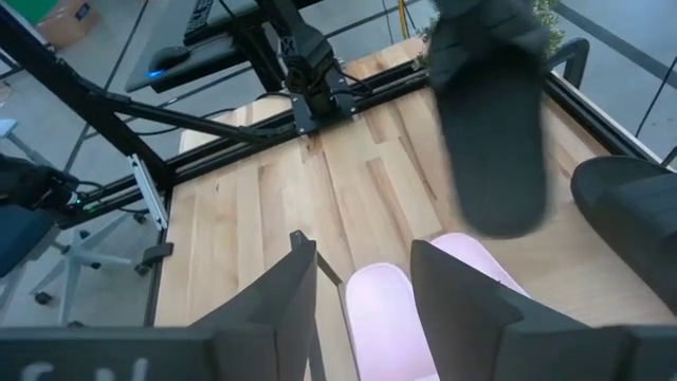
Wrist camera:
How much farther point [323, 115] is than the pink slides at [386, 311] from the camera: 32 cm.
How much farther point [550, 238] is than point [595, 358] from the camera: 35 cm.
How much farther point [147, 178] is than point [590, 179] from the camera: 29 cm.
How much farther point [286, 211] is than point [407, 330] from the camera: 25 cm.
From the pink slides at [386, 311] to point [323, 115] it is 43 cm.
